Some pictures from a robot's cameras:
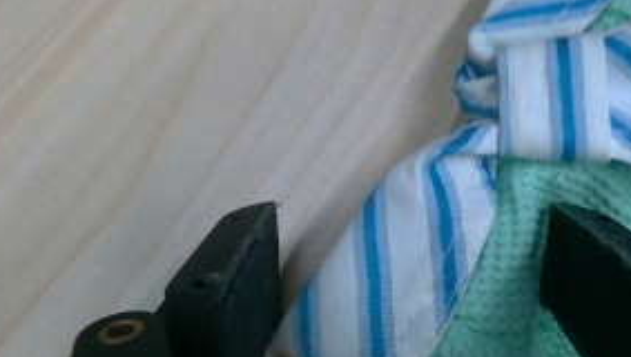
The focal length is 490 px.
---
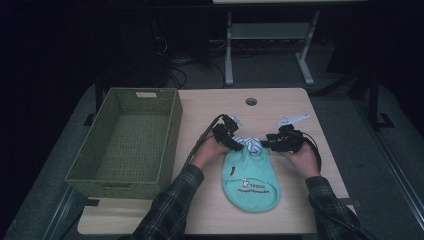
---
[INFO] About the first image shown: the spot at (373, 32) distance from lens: 13.5 centimeters
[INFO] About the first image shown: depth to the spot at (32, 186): 12.6 centimeters
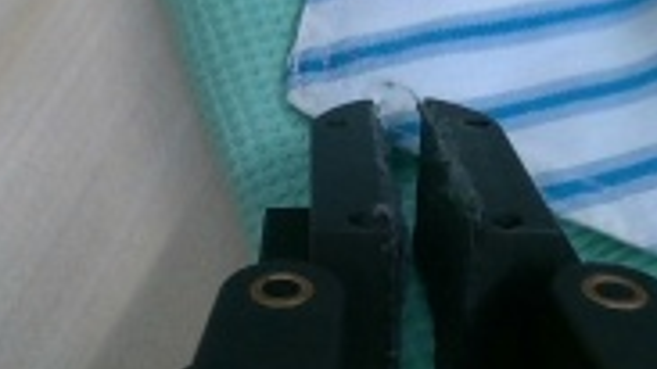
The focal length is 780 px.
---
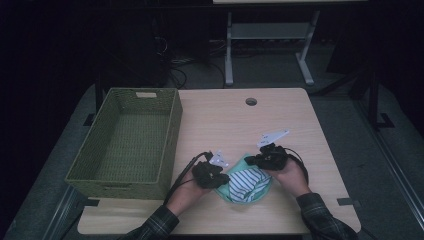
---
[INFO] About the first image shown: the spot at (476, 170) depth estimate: 8.9 centimeters
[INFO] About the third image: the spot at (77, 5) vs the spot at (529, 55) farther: The spot at (77, 5)
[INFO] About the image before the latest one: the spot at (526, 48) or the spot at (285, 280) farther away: The spot at (526, 48)
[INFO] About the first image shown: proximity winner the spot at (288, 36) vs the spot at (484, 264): The spot at (484, 264)
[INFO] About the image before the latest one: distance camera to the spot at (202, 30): 11.7 centimeters
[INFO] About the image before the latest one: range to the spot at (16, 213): 13.3 centimeters
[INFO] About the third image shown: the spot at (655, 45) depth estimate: 12.6 centimeters
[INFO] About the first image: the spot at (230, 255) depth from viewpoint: 7.3 centimeters
